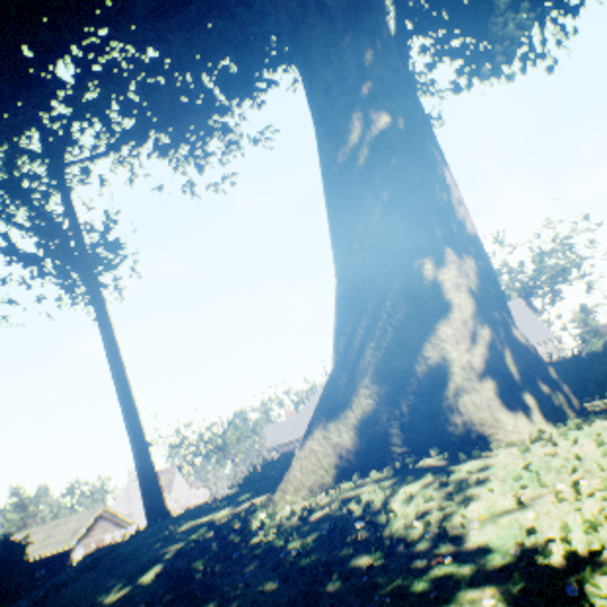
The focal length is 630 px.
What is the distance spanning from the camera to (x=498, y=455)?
7667mm

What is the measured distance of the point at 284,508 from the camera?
8945mm

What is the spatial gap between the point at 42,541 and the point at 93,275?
1395 inches

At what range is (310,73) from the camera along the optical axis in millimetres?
9989

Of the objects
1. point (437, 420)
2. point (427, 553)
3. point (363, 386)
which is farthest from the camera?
point (363, 386)

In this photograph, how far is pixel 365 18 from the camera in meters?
9.72

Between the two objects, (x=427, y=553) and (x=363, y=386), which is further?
(x=363, y=386)

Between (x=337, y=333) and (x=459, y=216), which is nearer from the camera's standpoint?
(x=337, y=333)

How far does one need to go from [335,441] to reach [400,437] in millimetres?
912

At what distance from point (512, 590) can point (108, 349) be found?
733 inches

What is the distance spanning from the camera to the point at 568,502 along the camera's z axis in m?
5.90

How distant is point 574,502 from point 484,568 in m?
1.20

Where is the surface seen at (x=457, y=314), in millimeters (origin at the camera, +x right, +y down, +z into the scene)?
(2100, 121, 8477)

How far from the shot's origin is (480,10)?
1446 centimetres

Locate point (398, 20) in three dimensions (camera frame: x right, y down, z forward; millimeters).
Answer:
(2618, -7765, 16547)

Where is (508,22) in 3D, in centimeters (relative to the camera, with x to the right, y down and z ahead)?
(470, -645, 1379)

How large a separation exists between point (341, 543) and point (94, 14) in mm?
19687

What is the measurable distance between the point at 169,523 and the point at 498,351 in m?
7.34

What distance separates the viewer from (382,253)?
29.1ft

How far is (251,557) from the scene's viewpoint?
763 cm

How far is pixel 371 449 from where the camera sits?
28.7 feet

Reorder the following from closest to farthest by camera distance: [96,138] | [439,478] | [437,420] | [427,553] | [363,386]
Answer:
[427,553]
[439,478]
[437,420]
[363,386]
[96,138]

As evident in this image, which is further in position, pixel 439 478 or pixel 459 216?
pixel 459 216
